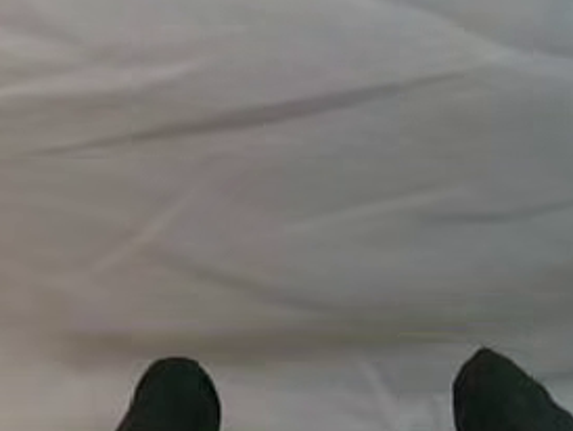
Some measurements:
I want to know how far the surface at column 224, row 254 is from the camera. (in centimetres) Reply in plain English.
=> Around 21.2 cm.
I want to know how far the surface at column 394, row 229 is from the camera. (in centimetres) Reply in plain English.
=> Around 20.7 cm.
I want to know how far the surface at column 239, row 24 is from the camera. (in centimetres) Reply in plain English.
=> Around 15.3 cm.
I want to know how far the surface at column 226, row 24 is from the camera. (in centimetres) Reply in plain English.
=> Around 15.3 cm.
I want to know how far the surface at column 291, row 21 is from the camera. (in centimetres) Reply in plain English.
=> Around 15.3 cm.
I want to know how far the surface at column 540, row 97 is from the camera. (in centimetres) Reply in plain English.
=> Around 17.0 cm.
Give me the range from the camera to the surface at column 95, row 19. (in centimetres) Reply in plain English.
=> 15.1 cm, roughly.
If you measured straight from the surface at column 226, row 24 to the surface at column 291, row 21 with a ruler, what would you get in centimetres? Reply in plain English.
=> ~1.2 cm
